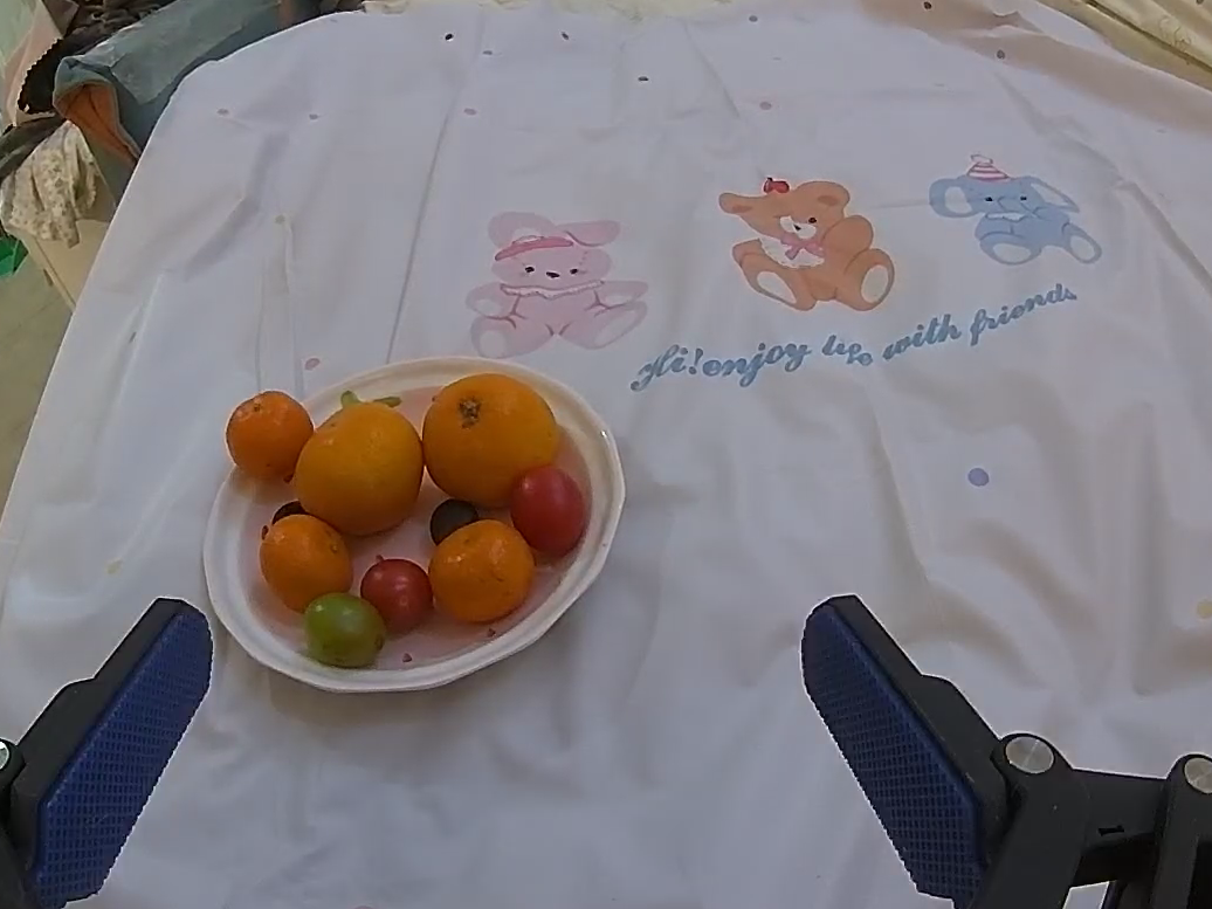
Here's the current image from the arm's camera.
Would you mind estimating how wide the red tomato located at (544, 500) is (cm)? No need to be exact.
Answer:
3 cm.
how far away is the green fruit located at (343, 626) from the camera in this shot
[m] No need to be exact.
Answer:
0.27 m.
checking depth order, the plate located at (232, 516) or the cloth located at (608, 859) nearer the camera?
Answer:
The cloth.
